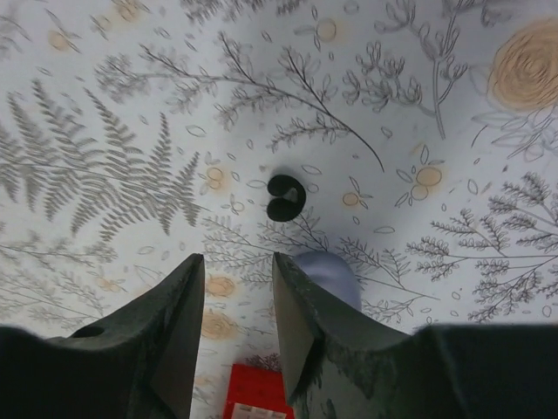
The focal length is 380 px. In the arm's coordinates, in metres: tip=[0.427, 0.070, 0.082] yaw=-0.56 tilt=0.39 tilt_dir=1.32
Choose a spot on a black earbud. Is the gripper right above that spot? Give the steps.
Black earbud: at (286, 188)
Where the gripper would land: (255, 181)
Offset right in the image ≈ 0.017 m
Offset up in the image ≈ -0.001 m
Image right, in the arm's axes = (cos(yaw), sin(yaw)) = (cos(-0.56), sin(-0.56)) = (0.847, -0.531)
Image up, in the arm's axes = (-sin(yaw), cos(yaw)) = (0.531, 0.847)
Move = offset right * image right + offset up * image up = 0.017 * (0.847, -0.531) + (-0.001) * (0.531, 0.847) = (0.014, -0.010) m
New position = tip + move = (0.427, 0.070) + (0.014, -0.010) = (0.441, 0.060) m
Length of the move = sqrt(0.014^2 + (-0.010)^2) = 0.017 m
Lined up (within 0.02 m)? 0.017 < 0.02, so yes
